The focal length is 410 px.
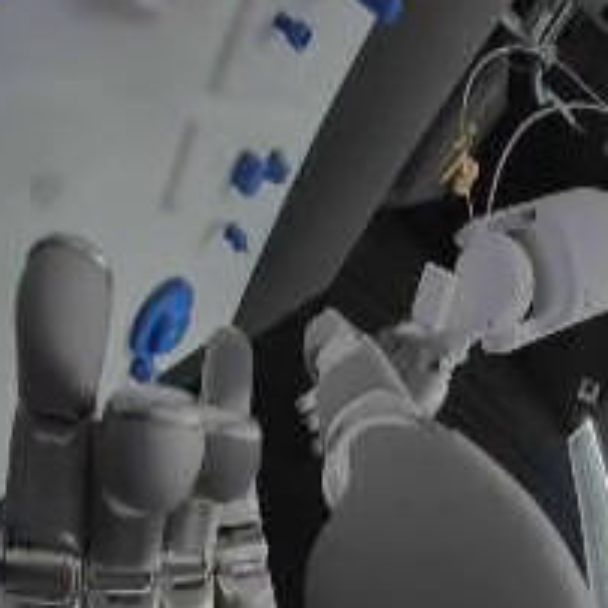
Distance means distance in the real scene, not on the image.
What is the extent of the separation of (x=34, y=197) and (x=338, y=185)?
40.7cm

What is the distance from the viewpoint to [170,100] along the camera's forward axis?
198mm

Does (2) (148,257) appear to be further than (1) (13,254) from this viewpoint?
Yes

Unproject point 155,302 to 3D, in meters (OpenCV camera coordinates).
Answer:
(-0.107, -0.005, 0.286)

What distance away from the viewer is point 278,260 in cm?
49.9

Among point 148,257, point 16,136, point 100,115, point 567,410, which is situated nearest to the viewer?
point 16,136

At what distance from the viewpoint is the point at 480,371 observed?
2097 millimetres

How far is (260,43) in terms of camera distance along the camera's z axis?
22.5cm

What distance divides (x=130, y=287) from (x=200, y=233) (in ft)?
0.21

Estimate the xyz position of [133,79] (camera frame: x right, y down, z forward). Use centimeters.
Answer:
(-7.3, -8.5, 17.0)

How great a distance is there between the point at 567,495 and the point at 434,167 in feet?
5.58

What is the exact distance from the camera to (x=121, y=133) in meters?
0.18

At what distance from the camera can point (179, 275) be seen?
12.32 inches

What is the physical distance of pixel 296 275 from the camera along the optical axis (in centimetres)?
60.4

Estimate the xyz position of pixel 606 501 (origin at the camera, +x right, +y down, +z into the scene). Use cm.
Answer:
(180.1, 77.5, 187.5)

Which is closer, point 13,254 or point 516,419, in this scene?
point 13,254

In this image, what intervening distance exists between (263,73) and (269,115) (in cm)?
3.9

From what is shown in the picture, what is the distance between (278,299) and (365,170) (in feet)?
0.64

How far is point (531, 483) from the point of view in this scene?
1.78 meters

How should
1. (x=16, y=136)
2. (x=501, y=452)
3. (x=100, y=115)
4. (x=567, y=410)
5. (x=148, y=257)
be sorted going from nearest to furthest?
(x=16, y=136)
(x=100, y=115)
(x=148, y=257)
(x=501, y=452)
(x=567, y=410)

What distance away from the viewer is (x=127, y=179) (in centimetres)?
20.3

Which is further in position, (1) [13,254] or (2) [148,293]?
(2) [148,293]

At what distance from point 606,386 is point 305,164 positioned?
117.72 inches
